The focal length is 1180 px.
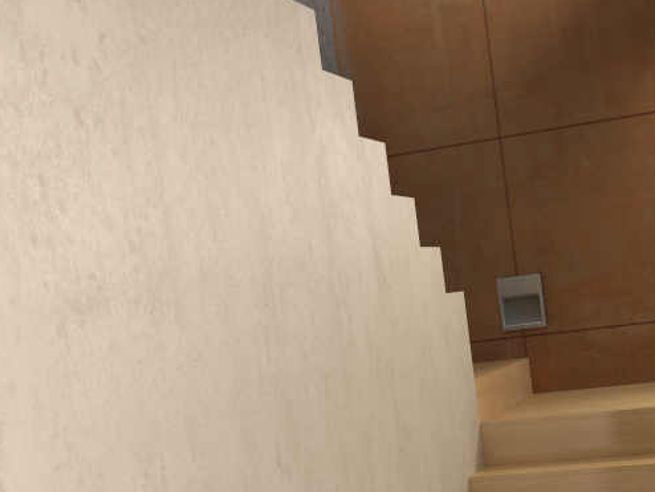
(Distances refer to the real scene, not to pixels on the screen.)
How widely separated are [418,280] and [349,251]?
655mm

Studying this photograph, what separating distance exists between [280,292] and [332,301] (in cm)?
35

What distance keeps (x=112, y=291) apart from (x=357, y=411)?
4.26 ft

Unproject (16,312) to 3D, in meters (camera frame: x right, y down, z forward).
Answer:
(-0.55, 0.12, 2.12)

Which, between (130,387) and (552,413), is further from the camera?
(552,413)

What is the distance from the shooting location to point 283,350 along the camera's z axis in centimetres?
311

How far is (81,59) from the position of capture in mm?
2438

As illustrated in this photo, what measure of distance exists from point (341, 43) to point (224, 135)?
10.4ft

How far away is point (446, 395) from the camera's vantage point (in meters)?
4.36

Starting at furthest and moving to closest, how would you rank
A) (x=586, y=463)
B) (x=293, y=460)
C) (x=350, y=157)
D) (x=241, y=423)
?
(x=586, y=463)
(x=350, y=157)
(x=293, y=460)
(x=241, y=423)

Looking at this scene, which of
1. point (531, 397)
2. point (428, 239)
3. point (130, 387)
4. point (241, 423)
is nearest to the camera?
point (130, 387)

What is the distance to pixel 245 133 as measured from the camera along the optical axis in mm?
3089

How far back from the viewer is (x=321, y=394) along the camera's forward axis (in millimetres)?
3298

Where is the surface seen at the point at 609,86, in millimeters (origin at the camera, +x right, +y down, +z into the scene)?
(1326, -748, 5528)

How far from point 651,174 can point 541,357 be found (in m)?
1.02

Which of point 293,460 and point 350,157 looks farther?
point 350,157

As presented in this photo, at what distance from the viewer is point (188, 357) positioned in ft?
8.70

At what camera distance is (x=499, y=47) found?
5.73 metres

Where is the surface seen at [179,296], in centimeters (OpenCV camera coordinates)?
(-33, 11, 266)

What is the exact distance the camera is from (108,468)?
7.55 feet

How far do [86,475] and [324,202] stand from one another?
147 centimetres

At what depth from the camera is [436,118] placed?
5.85m

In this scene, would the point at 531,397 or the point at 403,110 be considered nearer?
the point at 531,397
